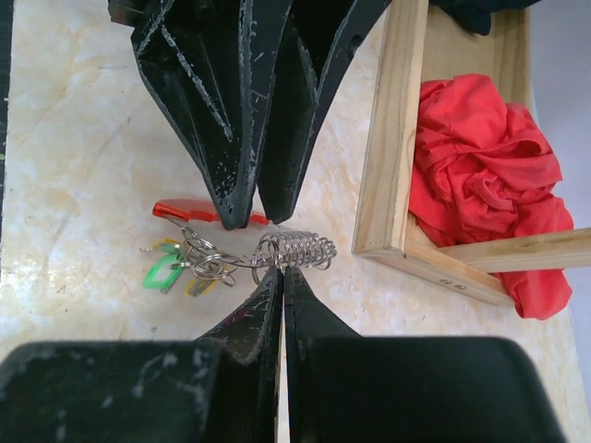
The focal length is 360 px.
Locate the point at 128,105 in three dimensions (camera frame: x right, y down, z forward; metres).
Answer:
(-0.122, -0.087, 0.264)

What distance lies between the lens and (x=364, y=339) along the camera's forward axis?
0.035 meters

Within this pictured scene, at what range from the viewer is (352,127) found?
0.381 metres

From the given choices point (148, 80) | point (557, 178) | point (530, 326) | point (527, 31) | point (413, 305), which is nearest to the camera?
point (148, 80)

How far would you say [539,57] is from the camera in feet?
2.002

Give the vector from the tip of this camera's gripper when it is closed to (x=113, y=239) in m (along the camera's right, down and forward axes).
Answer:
(-0.119, -0.010, 0.094)

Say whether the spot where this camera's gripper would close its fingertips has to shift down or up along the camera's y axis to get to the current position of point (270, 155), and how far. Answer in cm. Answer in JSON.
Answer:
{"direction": "up", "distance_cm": 5.0}

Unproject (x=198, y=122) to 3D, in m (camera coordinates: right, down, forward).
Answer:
(-0.040, -0.042, 0.148)

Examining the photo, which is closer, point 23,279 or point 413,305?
point 23,279

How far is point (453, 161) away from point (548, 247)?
12.3 cm

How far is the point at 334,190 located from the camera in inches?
13.89

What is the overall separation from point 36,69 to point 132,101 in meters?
0.060

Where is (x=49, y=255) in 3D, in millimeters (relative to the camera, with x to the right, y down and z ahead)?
(-153, 19, 223)

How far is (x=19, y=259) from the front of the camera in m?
0.215

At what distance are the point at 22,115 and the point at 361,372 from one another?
279 mm

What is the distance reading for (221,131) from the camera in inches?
5.48

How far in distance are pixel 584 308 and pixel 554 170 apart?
0.278m

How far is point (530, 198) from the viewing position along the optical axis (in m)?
0.386

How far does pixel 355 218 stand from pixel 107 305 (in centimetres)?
23.0

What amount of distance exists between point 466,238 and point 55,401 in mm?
415

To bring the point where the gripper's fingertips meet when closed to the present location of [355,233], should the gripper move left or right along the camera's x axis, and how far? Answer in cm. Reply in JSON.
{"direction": "right", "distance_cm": 6.3}

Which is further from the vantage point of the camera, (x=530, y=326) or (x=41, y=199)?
(x=530, y=326)

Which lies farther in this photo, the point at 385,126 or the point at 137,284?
the point at 385,126

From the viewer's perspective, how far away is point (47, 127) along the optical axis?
0.770 ft

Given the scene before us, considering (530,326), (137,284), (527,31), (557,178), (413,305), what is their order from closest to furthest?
(137,284) → (413,305) → (557,178) → (530,326) → (527,31)

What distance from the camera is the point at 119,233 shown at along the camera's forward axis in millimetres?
246

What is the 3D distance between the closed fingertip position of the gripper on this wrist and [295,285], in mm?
33
